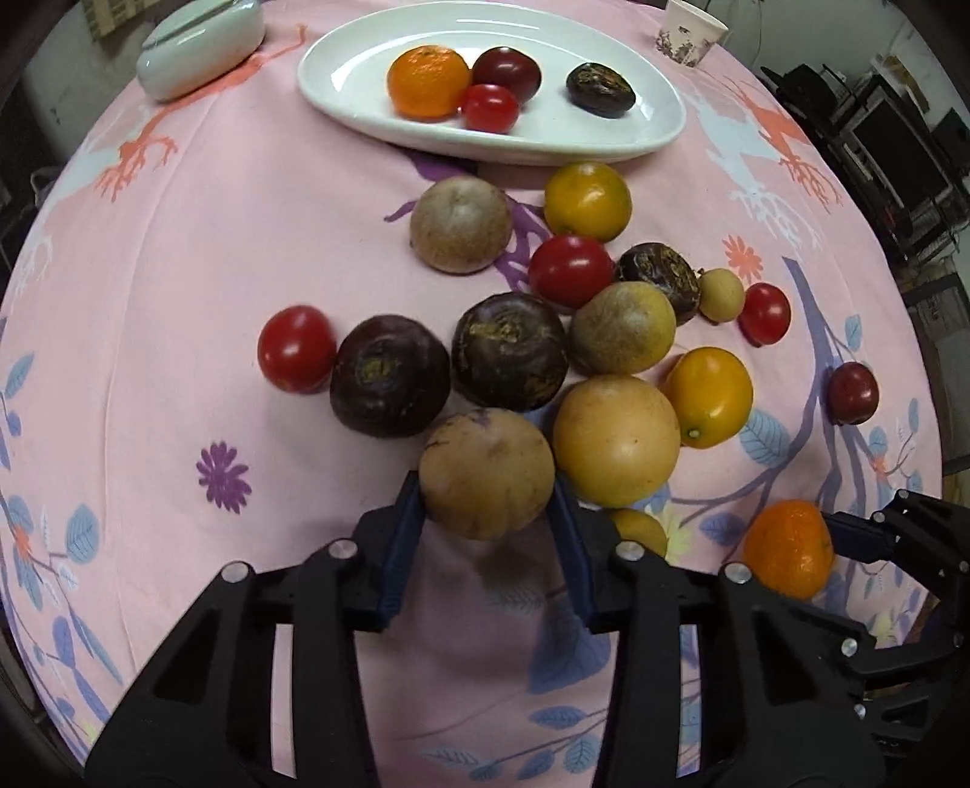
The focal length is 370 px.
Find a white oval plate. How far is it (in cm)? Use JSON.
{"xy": [550, 132], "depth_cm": 17.5}
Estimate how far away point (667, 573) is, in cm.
6.6
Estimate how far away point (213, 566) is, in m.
0.102
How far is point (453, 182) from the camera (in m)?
0.128
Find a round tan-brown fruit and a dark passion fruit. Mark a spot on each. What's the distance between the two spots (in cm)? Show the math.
Round tan-brown fruit: at (486, 469), depth ≈ 10.0 cm
Dark passion fruit: at (392, 376), depth ≈ 11.5 cm
Difference in the image plane ≈ 3.9 cm
Depth difference = 11.5 - 10.0 = 1.5 cm
Straight-line distance = √(difference in the image plane² + depth difference²) = √(3.9² + 1.5²) = 4.2 cm
